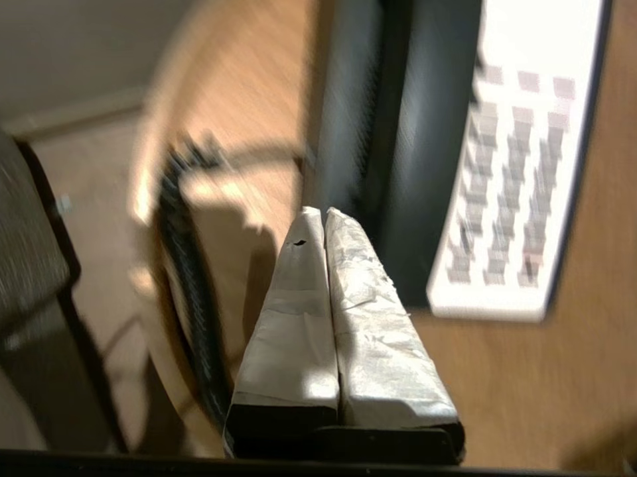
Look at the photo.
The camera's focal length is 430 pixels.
* **range to the surface at (186, 357) (mm):** 226
* **the surface at (355, 67) depth (from camera) (mm):** 216
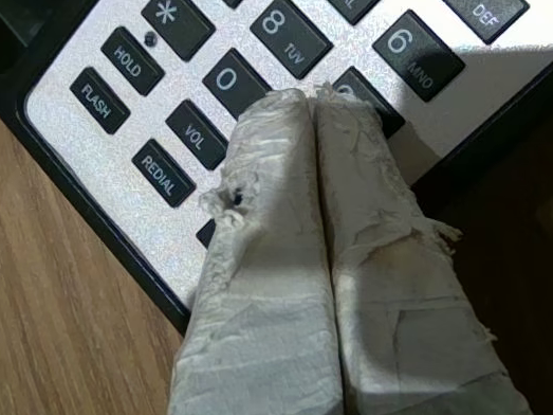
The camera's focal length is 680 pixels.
* **range to the surface at (191, 205) (mm):** 152
* **the surface at (263, 359) depth (from camera) (mm):** 72
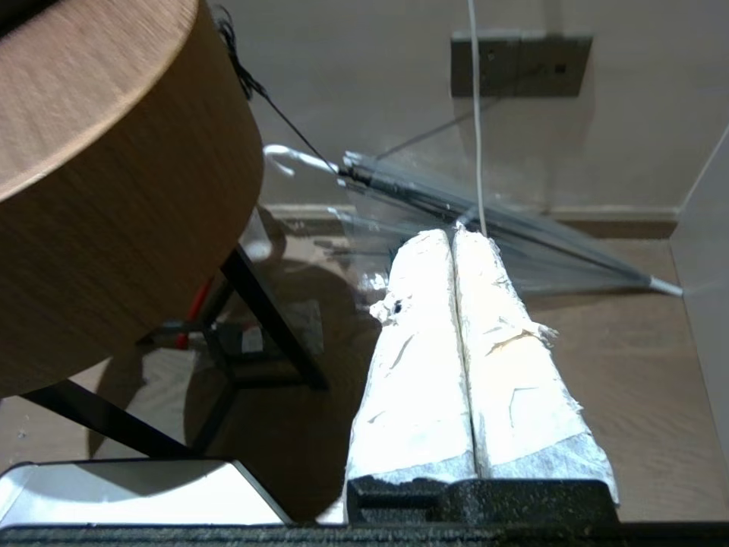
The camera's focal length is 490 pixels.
* **range to the surface at (556, 205) (mm):** 882
* **the surface at (607, 382) depth (from camera) (mm):** 775
